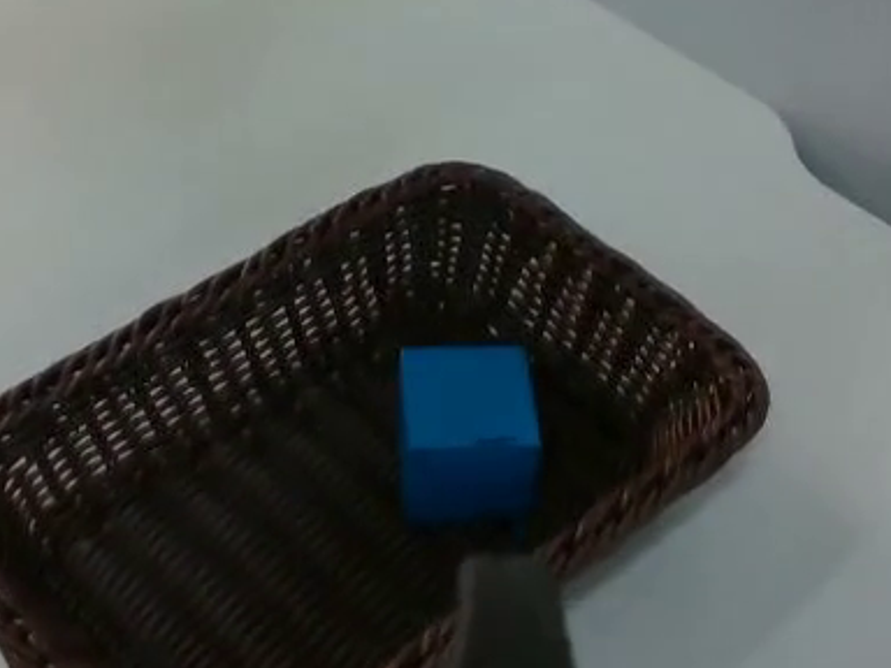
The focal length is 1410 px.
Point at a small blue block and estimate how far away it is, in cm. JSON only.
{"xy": [472, 432], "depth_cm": 53.4}
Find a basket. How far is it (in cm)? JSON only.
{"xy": [168, 525], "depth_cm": 57.2}
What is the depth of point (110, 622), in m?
0.54
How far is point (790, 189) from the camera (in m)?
0.73
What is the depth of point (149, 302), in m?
0.67
